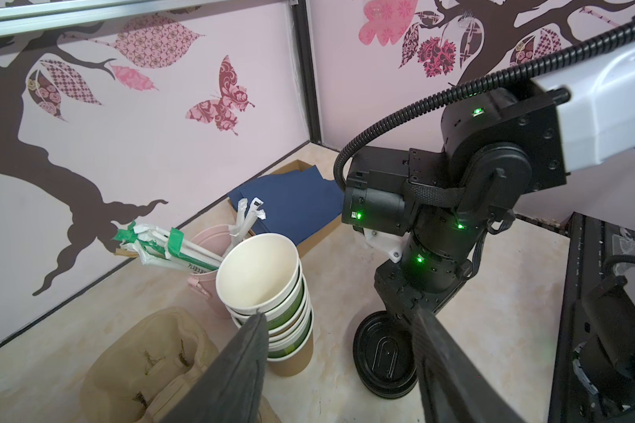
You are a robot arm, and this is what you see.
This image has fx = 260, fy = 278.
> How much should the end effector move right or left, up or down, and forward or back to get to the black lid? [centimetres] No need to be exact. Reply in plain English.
To land the fingertips on the black lid, translate the gripper 7cm right, 28cm down and 16cm forward.
